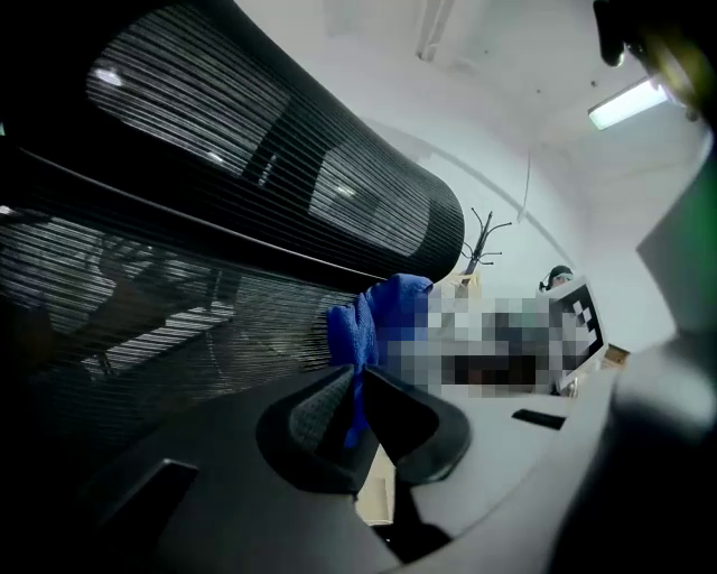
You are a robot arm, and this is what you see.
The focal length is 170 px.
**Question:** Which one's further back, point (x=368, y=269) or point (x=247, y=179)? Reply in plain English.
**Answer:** Point (x=368, y=269).

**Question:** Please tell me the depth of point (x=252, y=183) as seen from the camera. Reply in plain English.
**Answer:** About 8.1 cm.

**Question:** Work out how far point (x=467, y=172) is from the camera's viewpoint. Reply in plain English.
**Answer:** 116.8 cm from the camera.

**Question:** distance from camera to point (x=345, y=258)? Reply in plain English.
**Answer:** Maybe 13.4 cm.

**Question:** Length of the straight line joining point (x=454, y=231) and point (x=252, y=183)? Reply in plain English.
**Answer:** That's roughly 19.4 cm.

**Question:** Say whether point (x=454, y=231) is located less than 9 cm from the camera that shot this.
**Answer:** no

